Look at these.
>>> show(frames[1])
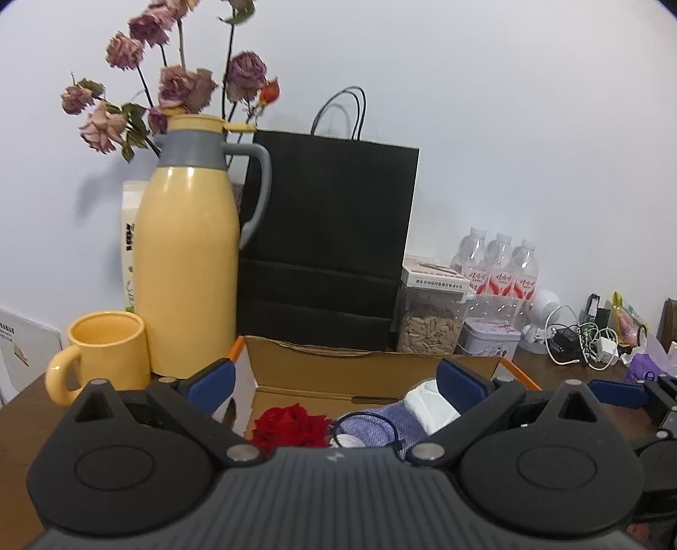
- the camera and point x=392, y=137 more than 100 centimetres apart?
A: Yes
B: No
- B
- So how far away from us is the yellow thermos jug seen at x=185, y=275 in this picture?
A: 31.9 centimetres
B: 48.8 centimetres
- A
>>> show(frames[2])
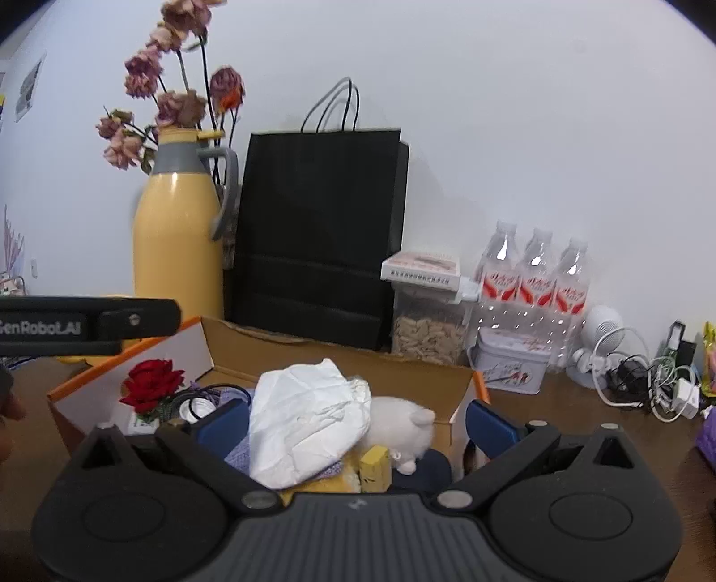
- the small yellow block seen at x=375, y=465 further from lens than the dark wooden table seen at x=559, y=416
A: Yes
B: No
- B
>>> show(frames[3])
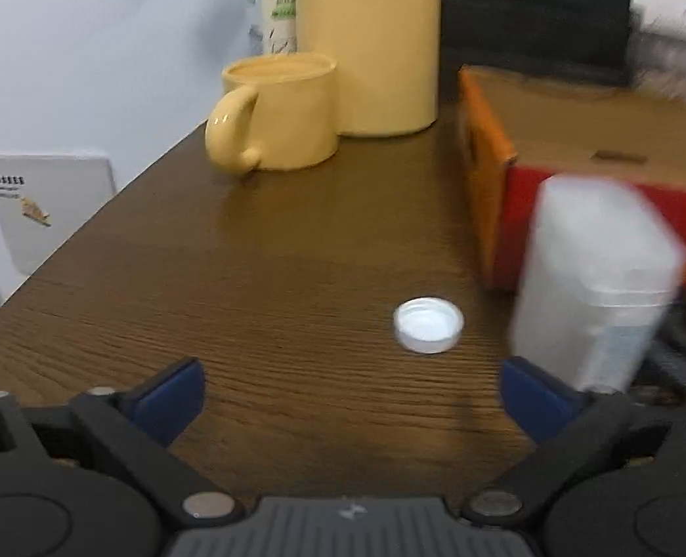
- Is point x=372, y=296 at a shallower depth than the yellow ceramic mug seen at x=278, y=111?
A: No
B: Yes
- B
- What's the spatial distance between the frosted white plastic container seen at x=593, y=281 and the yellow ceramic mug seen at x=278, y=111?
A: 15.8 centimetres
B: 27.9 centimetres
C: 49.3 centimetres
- B
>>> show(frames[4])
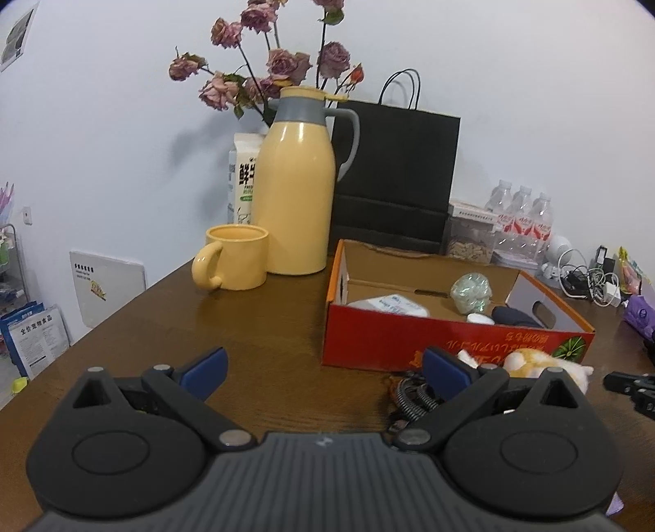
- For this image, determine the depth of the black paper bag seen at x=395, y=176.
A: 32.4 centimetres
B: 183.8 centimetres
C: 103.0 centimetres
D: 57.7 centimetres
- D
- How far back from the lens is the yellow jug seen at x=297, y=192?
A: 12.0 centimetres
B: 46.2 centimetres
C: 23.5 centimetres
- B
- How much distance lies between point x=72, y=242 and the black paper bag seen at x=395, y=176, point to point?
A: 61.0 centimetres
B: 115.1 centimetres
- B
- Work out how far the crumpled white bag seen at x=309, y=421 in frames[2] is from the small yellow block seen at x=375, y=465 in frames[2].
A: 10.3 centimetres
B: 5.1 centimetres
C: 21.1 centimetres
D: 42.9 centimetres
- B
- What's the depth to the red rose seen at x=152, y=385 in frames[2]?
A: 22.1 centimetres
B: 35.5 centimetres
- A
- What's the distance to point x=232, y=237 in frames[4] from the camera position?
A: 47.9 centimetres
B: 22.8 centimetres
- A
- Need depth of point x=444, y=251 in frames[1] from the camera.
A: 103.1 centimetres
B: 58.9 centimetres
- B
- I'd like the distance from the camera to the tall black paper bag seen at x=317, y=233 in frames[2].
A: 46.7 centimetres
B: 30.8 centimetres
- A
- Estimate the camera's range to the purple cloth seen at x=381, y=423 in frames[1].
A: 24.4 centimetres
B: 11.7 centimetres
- A
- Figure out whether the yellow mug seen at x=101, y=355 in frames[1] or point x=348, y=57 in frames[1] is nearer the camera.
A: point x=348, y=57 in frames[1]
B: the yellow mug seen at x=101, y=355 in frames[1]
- B
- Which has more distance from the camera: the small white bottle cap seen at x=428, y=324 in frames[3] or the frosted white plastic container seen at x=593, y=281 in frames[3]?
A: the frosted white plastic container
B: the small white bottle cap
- B
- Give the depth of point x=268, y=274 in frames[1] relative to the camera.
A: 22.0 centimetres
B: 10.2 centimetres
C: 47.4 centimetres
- C
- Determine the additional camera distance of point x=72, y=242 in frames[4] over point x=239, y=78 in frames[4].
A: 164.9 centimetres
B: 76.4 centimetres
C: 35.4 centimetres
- C
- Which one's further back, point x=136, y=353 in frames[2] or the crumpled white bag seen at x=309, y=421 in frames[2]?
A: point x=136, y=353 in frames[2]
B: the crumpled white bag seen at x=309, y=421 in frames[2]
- A
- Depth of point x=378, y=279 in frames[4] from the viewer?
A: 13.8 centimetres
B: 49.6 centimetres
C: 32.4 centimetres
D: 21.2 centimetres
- B
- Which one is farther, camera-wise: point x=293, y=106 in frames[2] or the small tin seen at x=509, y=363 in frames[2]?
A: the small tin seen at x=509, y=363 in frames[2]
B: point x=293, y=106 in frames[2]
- B
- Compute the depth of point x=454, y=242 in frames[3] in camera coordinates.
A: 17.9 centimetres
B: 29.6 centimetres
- B
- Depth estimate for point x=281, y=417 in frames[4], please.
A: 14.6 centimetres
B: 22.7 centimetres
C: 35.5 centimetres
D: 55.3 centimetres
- B
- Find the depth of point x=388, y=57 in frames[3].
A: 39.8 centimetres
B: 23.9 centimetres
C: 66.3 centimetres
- A
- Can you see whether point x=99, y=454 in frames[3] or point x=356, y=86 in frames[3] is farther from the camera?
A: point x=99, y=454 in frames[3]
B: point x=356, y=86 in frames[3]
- B
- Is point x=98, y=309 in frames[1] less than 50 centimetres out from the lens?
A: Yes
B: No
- B
